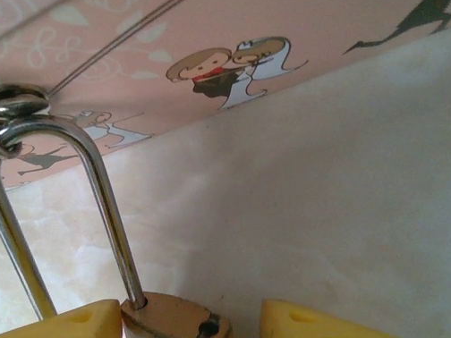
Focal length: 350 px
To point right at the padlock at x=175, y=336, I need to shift 4 millimetres left and 0 millimetres down.
